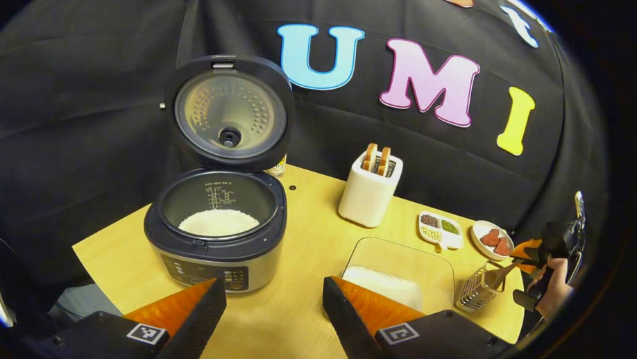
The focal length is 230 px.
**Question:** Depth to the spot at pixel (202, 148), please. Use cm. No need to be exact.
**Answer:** ~39 cm.

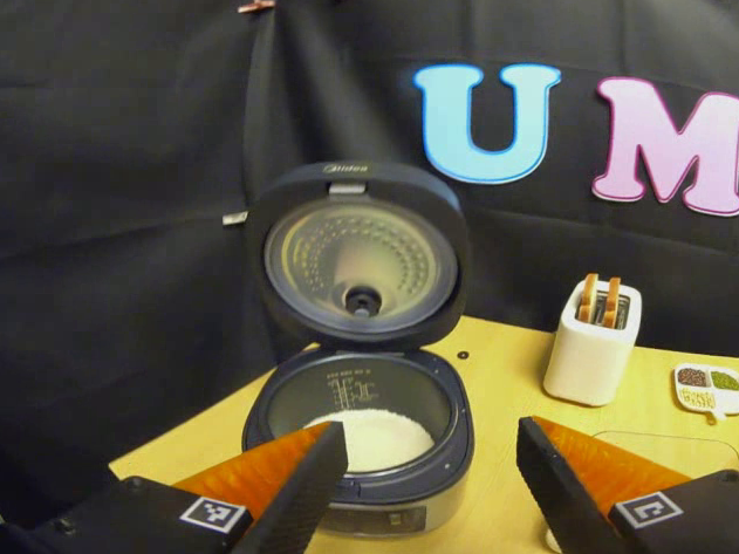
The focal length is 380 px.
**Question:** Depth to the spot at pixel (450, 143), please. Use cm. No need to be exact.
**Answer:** ~75 cm.

